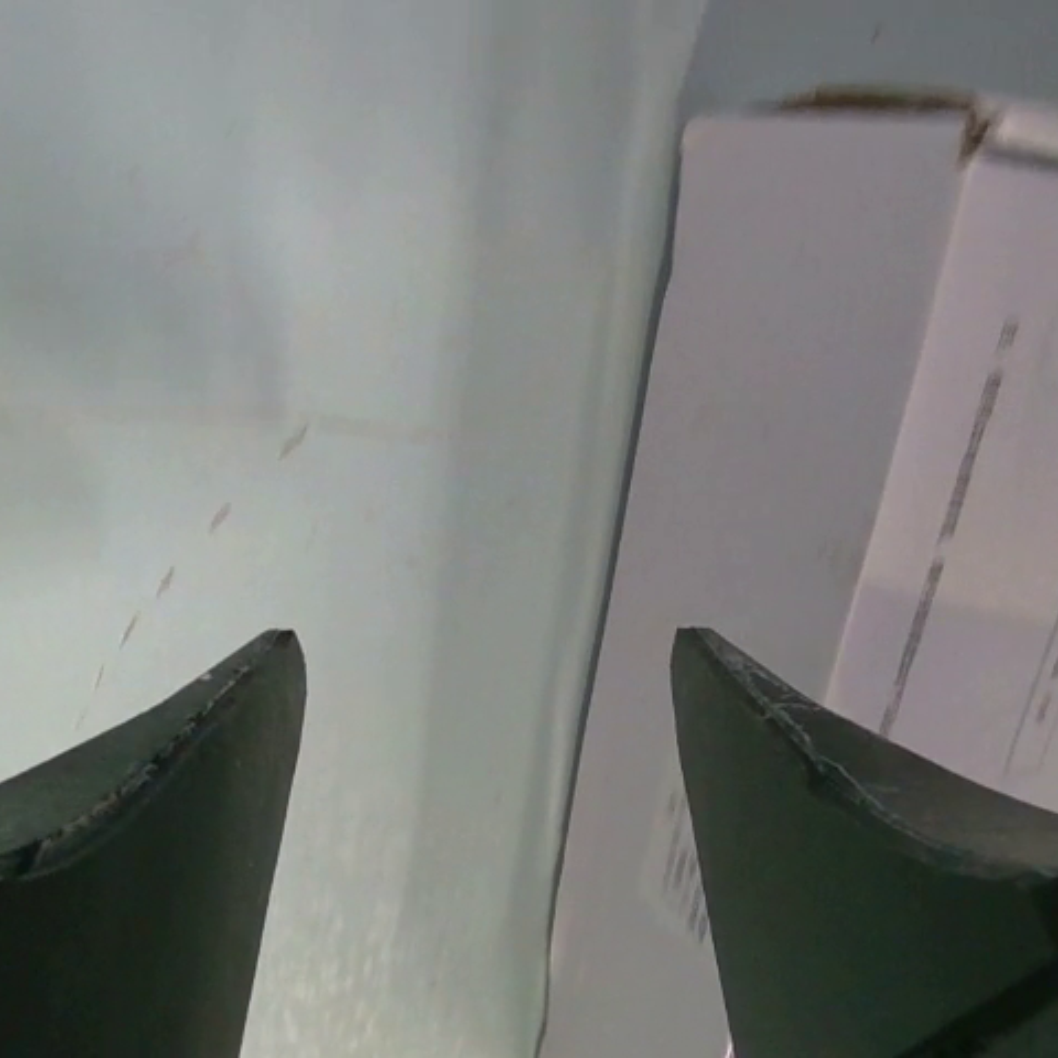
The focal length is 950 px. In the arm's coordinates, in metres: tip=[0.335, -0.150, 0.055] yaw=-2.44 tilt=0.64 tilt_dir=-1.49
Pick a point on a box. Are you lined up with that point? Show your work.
Box: pixel (1028, 472)
Spot straight below the gripper: (393, 548)
Offset right in the picture ≈ 0.095 m
Offset up in the picture ≈ 0.021 m
Picture right, in the arm's axes = (cos(yaw), sin(yaw)) = (cos(-2.44), sin(-2.44)) = (-0.764, -0.645)
Picture up, in the arm's axes = (-sin(yaw), cos(yaw)) = (0.645, -0.764)
Move = offset right · picture right + offset up · picture up = 0.095 · (-0.764, -0.645) + 0.021 · (0.645, -0.764) = (-0.059, -0.077) m
New position = tip + move = (0.335, -0.150) + (-0.059, -0.077) = (0.276, -0.227) m
Length of the move = √((-0.059)² + (-0.077)²) = 0.097 m
Lined up (within 0.02 m)? 0.097 ≥ 0.02, so no
